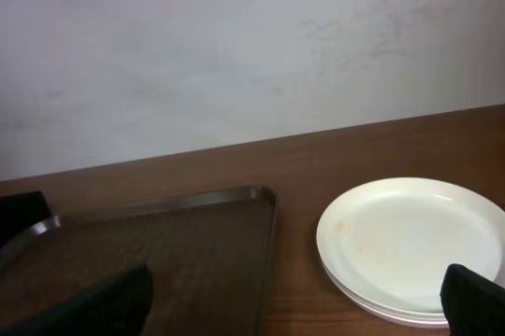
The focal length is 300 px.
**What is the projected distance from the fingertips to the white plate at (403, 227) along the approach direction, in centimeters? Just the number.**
20

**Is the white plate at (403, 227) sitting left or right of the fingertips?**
right

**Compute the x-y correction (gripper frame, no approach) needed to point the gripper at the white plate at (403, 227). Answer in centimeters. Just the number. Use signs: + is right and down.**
(12, 13)

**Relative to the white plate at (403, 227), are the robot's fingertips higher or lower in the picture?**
lower

